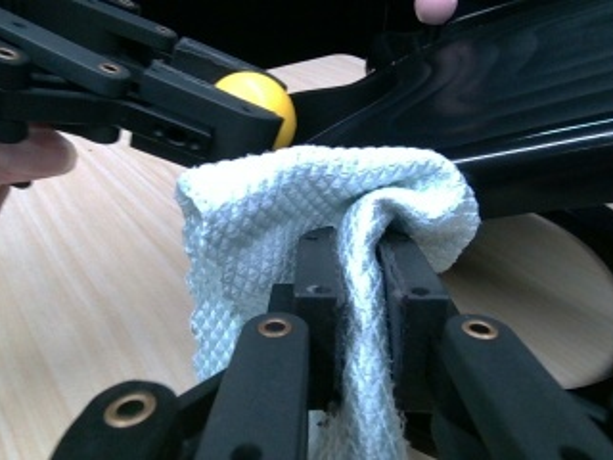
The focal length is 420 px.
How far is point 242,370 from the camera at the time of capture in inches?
2.41

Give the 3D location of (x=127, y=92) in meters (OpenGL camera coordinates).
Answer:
(-0.046, 0.035, -0.108)

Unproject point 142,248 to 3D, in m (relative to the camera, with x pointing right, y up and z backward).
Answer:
(-0.110, -0.012, -0.280)

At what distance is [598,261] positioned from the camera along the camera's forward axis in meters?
0.29

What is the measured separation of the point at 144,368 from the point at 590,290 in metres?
0.28

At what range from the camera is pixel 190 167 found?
0.11 metres

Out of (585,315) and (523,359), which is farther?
(585,315)

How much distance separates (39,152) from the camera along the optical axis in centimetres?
12.2

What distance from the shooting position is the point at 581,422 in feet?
0.16

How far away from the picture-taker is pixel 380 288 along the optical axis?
87 millimetres

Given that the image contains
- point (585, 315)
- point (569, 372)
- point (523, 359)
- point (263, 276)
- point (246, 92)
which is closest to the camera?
point (523, 359)

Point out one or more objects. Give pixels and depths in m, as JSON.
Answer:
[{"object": "white waffle-weave cloth", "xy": [290, 217], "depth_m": 0.103}]

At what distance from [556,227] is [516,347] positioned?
0.988 feet

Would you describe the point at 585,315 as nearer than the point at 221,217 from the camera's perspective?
No

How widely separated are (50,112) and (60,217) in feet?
0.76

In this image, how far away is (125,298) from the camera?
247 mm

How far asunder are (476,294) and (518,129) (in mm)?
153

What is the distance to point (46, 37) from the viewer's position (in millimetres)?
103
